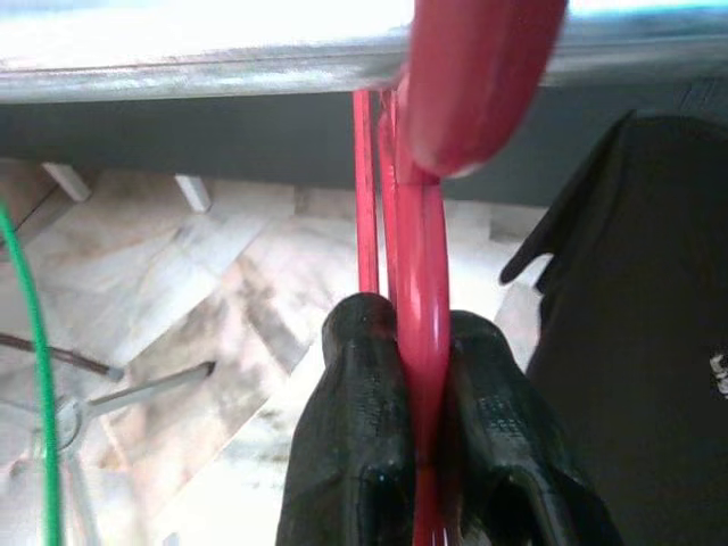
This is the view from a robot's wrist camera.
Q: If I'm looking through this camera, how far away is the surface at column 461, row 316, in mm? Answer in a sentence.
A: Seen from the camera, the surface at column 461, row 316 lies at a depth of 84mm.
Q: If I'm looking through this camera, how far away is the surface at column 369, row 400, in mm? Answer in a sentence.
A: Seen from the camera, the surface at column 369, row 400 lies at a depth of 62mm.
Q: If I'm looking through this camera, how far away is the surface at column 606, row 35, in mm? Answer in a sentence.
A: Seen from the camera, the surface at column 606, row 35 lies at a depth of 72mm.
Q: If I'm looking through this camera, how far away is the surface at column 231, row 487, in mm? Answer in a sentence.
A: Seen from the camera, the surface at column 231, row 487 lies at a depth of 834mm.
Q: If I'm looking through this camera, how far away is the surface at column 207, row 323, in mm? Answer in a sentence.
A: Seen from the camera, the surface at column 207, row 323 lies at a depth of 1047mm.
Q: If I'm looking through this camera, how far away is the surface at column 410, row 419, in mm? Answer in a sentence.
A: Seen from the camera, the surface at column 410, row 419 lies at a depth of 61mm.
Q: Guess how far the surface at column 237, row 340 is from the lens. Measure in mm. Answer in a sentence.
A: In camera coordinates, the surface at column 237, row 340 has a depth of 1013mm.
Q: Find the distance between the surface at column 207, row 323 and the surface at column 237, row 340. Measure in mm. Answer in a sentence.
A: From the surface at column 207, row 323 to the surface at column 237, row 340 it is 91mm.
